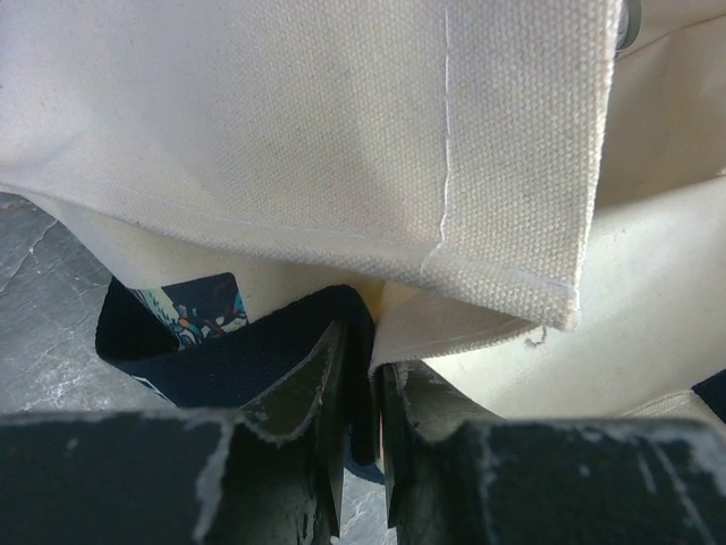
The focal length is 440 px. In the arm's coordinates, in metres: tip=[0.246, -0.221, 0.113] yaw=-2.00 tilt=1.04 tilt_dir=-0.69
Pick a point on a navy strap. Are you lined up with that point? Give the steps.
Navy strap: pixel (227, 363)
Spot straight below the gripper: (363, 328)
Gap right in the picture ≈ -0.042 m
Gap up in the picture ≈ -0.011 m
Picture right, in the arm's axes = (cos(yaw), sin(yaw)) = (cos(-2.00), sin(-2.00)) = (-0.416, -0.909)
Picture up, in the arm's axes = (-sin(yaw), cos(yaw)) = (0.909, -0.416)
Move = gap right · picture right + gap up · picture up = -0.042 · (-0.416, -0.909) + (-0.011) · (0.909, -0.416) = (0.007, 0.043) m
New position = tip + move = (0.246, -0.221) + (0.007, 0.043) = (0.253, -0.178) m
Length of the move = √(0.007² + 0.043²) = 0.044 m
Lined up (within 0.02 m)? 0.044 ≥ 0.02, so no
